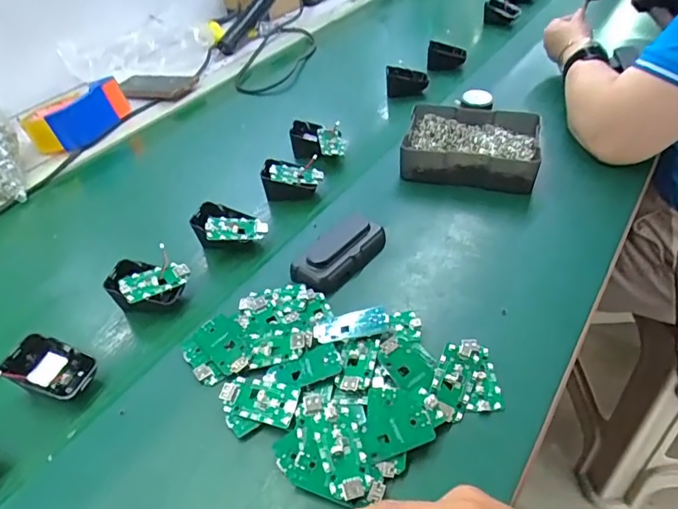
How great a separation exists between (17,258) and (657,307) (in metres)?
0.922

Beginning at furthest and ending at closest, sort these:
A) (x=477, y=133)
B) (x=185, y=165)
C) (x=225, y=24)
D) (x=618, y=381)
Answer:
(x=618, y=381)
(x=225, y=24)
(x=185, y=165)
(x=477, y=133)

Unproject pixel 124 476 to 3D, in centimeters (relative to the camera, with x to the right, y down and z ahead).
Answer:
(-15.7, 16.3, 35.6)

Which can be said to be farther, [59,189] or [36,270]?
[59,189]

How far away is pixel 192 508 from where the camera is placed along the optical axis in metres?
0.338

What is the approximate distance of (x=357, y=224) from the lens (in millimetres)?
518

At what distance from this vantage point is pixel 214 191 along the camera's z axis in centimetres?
91.8

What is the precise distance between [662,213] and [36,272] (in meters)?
0.892

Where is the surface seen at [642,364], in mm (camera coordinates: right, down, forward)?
(505, 182, 808)

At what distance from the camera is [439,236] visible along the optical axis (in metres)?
0.527

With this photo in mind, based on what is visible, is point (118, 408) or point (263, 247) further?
point (263, 247)

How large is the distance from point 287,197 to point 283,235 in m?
0.053

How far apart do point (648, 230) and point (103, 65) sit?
1.001m

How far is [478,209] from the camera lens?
573 mm

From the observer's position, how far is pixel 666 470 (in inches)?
35.04

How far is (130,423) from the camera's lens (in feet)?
1.268

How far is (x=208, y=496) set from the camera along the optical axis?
0.343 metres

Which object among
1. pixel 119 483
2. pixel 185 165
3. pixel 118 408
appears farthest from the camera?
pixel 185 165

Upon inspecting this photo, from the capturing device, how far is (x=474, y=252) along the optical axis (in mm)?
522

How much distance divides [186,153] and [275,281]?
49.9 cm

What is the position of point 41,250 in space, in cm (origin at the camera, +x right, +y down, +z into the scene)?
(-43.4, -0.5, 70.8)

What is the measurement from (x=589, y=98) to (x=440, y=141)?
18.9 cm

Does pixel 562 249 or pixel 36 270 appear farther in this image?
pixel 36 270
